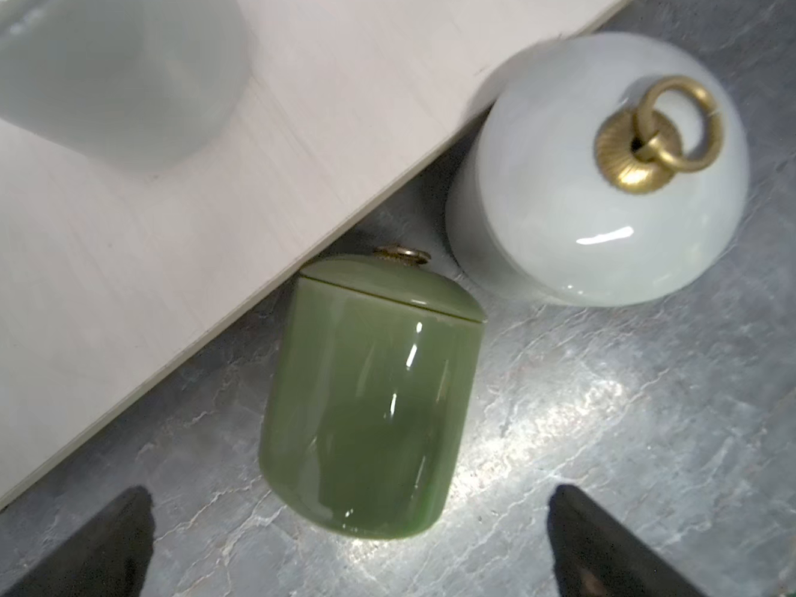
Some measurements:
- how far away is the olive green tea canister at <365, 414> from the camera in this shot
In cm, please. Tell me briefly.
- Approximately 12.0 cm.
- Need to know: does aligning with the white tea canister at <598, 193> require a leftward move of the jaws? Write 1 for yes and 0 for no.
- 0
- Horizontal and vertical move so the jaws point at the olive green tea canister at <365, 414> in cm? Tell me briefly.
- Shift 0.7 cm to the right and 0.1 cm up.
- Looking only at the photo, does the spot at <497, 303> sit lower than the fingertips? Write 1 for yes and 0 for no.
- 0.
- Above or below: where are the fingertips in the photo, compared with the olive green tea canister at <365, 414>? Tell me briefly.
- In the photo, the fingertips are below the olive green tea canister at <365, 414>.
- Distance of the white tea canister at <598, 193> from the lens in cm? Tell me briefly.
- That's 10.8 cm.
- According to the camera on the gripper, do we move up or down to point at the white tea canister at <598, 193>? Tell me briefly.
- Looks like up.
